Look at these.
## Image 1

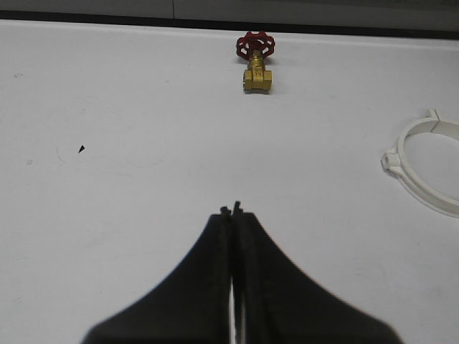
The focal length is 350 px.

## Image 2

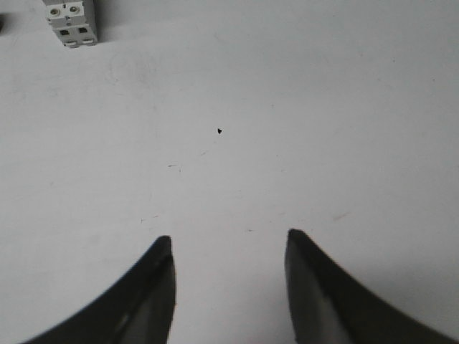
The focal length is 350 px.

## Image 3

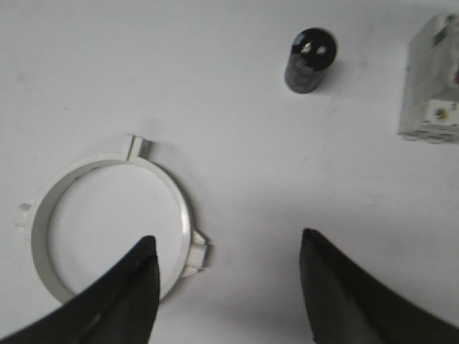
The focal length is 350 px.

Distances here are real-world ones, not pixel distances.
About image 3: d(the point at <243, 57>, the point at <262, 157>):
0.083 m
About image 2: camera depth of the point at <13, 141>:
0.337 m
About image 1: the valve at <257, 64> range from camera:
0.447 m
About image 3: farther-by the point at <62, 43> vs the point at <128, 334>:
0.213 m
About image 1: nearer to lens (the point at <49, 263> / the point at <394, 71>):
The point at <49, 263>
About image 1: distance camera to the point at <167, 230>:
0.335 m
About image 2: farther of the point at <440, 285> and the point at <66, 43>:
The point at <66, 43>
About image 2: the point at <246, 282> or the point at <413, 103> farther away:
The point at <413, 103>
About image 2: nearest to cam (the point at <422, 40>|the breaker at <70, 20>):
The breaker at <70, 20>
